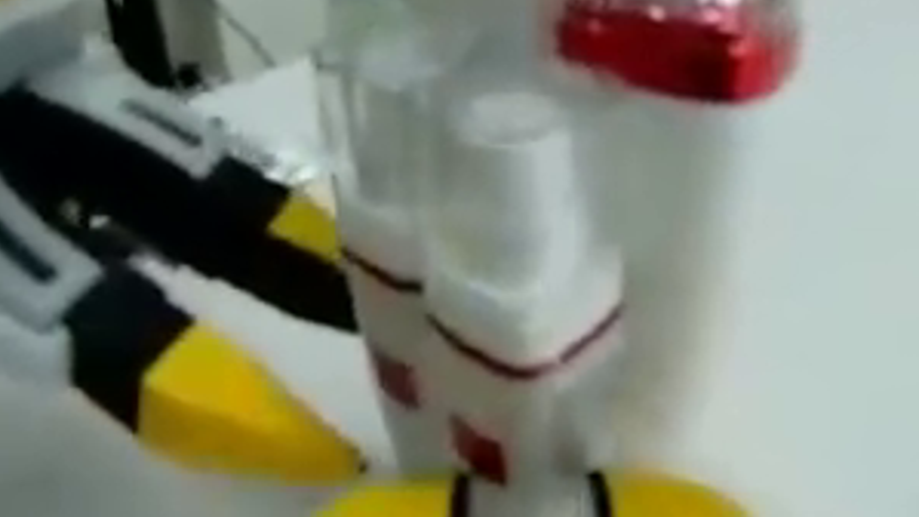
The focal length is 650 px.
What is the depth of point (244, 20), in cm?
179.2
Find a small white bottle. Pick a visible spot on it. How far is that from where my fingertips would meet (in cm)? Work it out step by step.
Where the fingertips would meet: at (586, 447), depth: about 12.8 cm
Small white bottle: at (520, 275), depth: about 9.3 cm
Ahead = object depth - fingertip depth = 9.3 - 12.8 = -3.5 cm
Right of the fingertips: about -1.3 cm
Down from the fingertips: about -4.2 cm
Distance = sqrt(ahead^2 + right^2 + down^2) = sqrt((-3.5)^2 + (-1.3)^2 + (-4.2)^2) = 5.6 cm
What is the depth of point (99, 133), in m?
0.142
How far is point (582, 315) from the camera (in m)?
0.102
